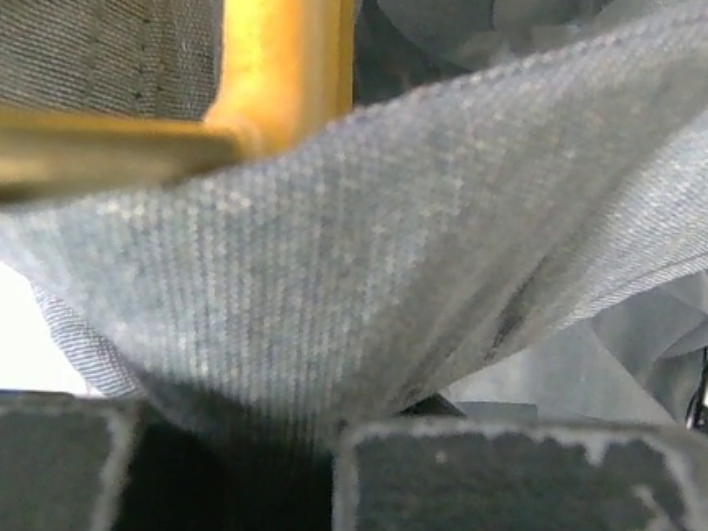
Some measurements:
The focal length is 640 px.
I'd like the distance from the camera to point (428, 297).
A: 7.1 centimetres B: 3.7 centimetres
A
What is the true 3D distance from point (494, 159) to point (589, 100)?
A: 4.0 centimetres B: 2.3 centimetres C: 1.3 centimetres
C
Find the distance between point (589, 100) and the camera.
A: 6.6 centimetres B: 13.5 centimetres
A
